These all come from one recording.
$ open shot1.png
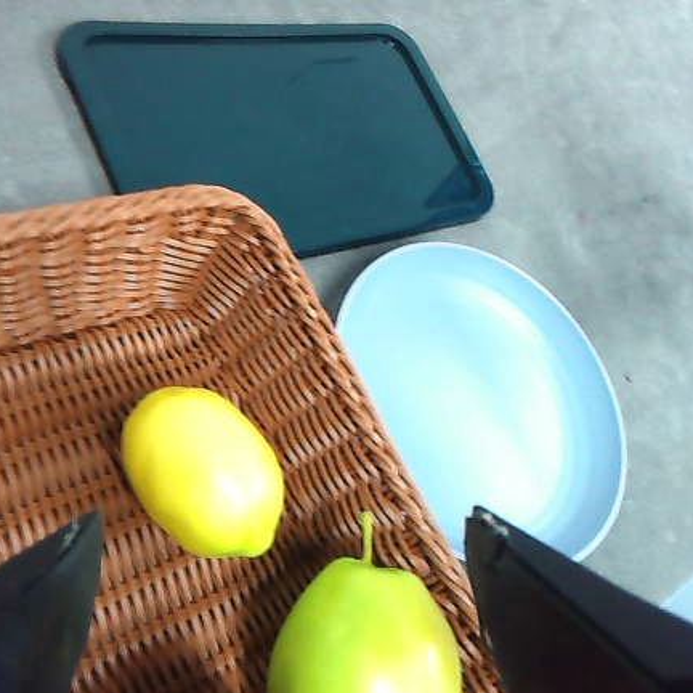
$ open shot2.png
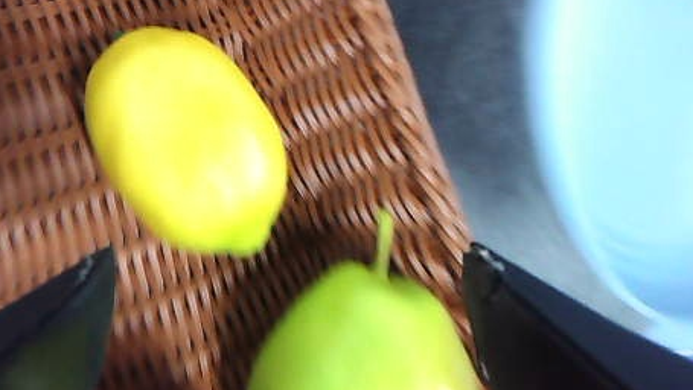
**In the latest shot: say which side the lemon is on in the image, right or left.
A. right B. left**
B

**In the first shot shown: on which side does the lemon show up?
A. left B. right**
A

